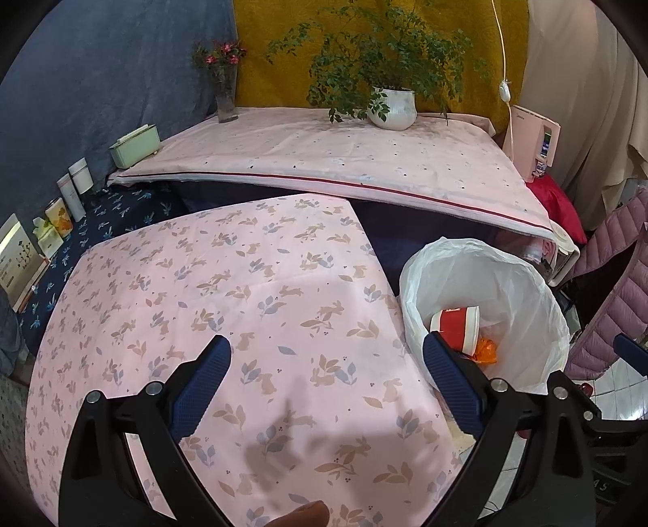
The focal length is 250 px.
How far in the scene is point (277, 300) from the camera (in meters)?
0.299

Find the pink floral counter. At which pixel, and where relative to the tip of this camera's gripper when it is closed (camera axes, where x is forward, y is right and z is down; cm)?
[227,292], offset (17.9, -12.8, 0.4)

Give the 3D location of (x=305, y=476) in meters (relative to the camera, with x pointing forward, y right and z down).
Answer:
(0.158, -0.017, 0.185)

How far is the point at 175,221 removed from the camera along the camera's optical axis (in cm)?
43.9

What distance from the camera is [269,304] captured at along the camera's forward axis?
29.5 cm

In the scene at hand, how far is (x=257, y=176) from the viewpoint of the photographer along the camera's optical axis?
1.616 ft

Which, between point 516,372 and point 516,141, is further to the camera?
point 516,141

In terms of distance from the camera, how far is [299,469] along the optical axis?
0.163 meters

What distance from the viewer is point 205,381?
0.272 feet

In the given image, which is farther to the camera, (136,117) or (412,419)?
(136,117)

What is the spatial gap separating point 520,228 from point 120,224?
38.72 inches

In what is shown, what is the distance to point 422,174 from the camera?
0.453m

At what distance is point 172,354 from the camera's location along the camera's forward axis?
0.243 metres

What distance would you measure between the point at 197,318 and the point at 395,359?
240 mm

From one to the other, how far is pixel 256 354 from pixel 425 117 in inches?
40.24

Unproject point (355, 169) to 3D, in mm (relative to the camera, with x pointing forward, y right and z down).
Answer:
(464, 61, -184)

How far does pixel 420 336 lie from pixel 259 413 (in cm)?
17.7

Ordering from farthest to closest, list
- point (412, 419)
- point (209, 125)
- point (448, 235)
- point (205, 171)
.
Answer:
1. point (209, 125)
2. point (448, 235)
3. point (205, 171)
4. point (412, 419)
